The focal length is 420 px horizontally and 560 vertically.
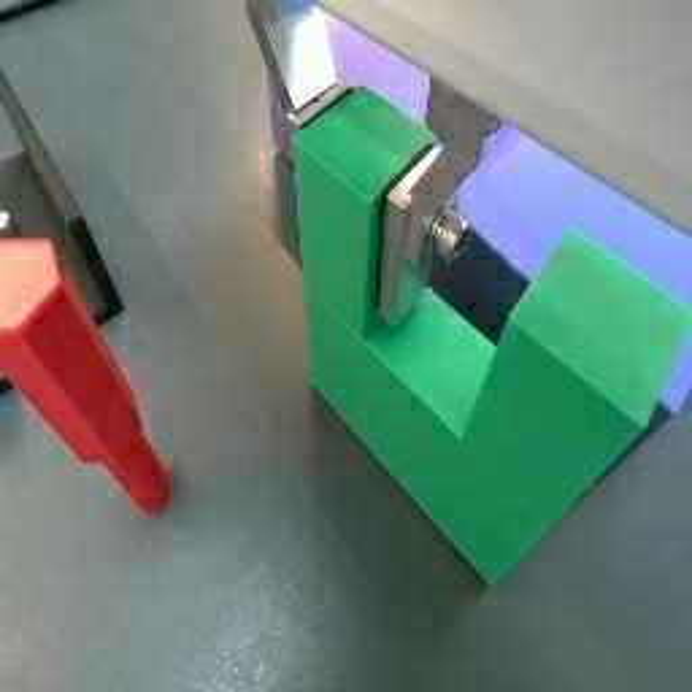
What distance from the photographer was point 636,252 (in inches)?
6.65

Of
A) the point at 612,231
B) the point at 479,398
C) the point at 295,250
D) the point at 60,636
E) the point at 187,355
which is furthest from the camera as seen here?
the point at 295,250

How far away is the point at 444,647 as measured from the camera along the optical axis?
0.154 m

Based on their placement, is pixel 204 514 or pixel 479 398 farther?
pixel 204 514

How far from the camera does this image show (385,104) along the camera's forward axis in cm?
13.3

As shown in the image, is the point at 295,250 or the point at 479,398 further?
the point at 295,250

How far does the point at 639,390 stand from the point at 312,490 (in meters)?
0.123

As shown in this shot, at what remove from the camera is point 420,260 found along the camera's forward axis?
0.124 m

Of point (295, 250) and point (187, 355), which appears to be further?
point (295, 250)

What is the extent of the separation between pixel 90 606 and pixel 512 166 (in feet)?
0.726

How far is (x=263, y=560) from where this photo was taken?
0.165 m

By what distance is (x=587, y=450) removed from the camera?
98 millimetres

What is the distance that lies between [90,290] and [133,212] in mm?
51

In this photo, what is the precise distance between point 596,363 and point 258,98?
273mm

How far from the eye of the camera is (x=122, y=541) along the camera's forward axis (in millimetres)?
167

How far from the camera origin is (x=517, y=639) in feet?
0.512

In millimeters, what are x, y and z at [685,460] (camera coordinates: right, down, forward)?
(157, 39, 189)

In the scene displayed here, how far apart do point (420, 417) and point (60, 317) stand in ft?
0.357

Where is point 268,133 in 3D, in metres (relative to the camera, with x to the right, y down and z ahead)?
(-0.046, -0.107, 0.282)

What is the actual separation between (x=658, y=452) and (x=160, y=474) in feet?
0.713

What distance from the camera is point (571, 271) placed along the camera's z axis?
4.01 inches

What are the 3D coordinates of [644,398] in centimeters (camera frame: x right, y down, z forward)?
(6.4, 0.8, 8.7)

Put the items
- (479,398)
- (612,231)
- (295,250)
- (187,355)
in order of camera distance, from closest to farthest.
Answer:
(479,398), (612,231), (187,355), (295,250)
